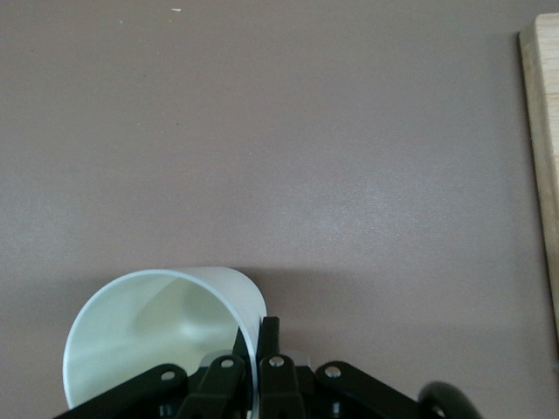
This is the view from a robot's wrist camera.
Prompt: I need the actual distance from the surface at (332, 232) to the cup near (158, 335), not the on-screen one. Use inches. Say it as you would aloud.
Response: five inches

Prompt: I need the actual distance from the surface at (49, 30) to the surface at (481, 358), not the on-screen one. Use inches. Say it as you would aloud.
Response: fourteen inches

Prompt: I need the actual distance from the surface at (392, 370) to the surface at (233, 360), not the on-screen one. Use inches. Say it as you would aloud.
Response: five inches

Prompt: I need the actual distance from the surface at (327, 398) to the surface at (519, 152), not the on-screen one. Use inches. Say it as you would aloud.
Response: eight inches

